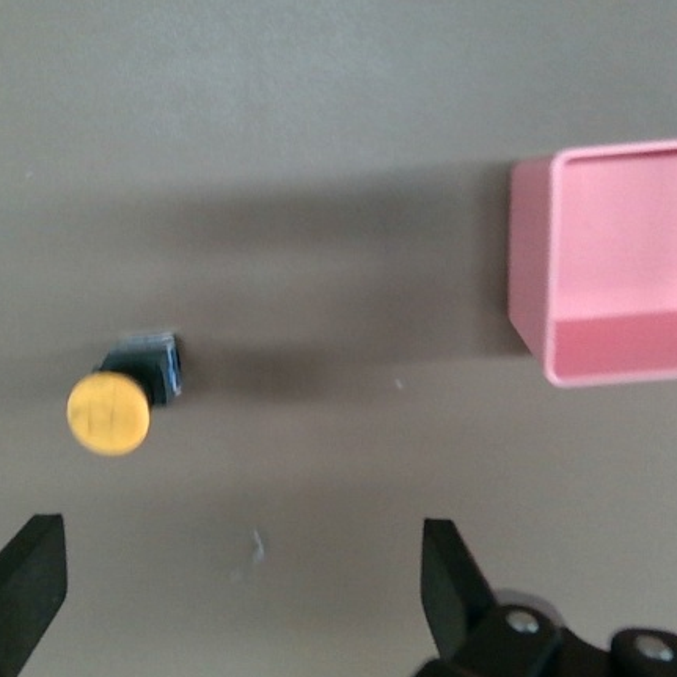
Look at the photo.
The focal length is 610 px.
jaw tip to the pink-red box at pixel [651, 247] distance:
29.2 cm
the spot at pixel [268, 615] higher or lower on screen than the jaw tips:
lower
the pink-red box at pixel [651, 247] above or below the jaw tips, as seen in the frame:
above
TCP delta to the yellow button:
7.1 cm to the left; 0.4 cm up; 11.7 cm forward
